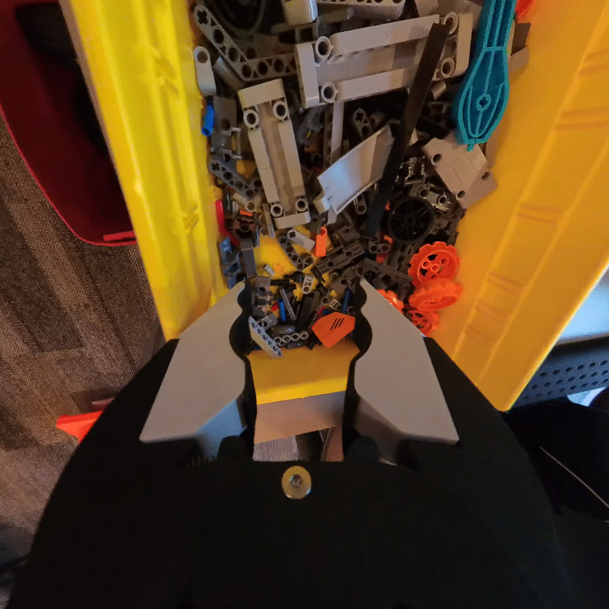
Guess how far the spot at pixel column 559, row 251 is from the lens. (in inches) 5.8
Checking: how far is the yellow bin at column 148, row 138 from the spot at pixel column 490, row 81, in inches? 6.8
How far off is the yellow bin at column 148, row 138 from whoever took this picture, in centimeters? 7.5
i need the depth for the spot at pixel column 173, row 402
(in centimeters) 7.0
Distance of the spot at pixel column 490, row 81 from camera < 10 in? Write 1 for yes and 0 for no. 1
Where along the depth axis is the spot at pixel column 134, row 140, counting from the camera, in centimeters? 6.8
